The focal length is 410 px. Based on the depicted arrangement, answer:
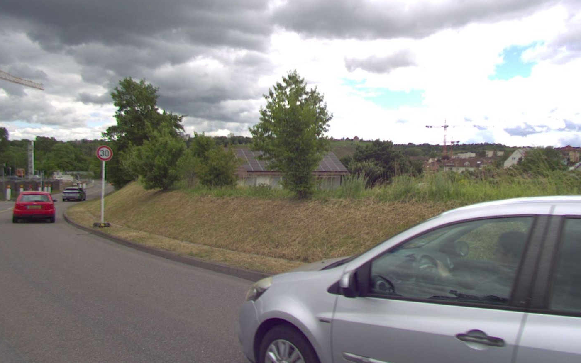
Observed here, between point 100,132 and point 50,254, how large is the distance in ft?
144

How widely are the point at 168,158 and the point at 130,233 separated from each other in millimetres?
8036

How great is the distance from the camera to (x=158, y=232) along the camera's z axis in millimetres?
14087

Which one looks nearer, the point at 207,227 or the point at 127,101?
the point at 207,227

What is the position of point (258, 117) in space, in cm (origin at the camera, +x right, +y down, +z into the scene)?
(-114, -225, 1504)

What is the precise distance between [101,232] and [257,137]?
613 centimetres

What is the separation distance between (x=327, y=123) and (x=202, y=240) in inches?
242

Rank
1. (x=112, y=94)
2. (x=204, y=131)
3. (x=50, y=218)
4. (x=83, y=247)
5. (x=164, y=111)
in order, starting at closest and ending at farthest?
(x=83, y=247) → (x=50, y=218) → (x=204, y=131) → (x=112, y=94) → (x=164, y=111)

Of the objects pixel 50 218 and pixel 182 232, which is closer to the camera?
pixel 182 232

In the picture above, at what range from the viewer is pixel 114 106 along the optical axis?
4926 centimetres

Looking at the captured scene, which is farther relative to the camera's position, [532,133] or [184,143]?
[184,143]

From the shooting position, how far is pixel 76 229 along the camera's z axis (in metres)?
16.7

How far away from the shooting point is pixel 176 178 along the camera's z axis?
20.4 m

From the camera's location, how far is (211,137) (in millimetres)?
25868

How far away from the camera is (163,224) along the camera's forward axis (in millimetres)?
14793

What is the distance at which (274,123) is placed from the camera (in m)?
13.8

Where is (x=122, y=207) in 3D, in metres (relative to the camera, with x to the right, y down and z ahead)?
(-8.63, 1.29, 21.70)

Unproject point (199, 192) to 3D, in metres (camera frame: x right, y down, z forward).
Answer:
(-3.59, 0.44, 16.51)

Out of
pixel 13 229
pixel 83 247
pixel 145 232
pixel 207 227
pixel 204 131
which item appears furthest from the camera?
pixel 204 131

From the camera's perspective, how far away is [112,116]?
49.5m

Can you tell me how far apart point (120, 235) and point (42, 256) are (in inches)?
138

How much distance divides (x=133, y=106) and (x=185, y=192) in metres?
35.0

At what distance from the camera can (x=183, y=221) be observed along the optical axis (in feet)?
45.9
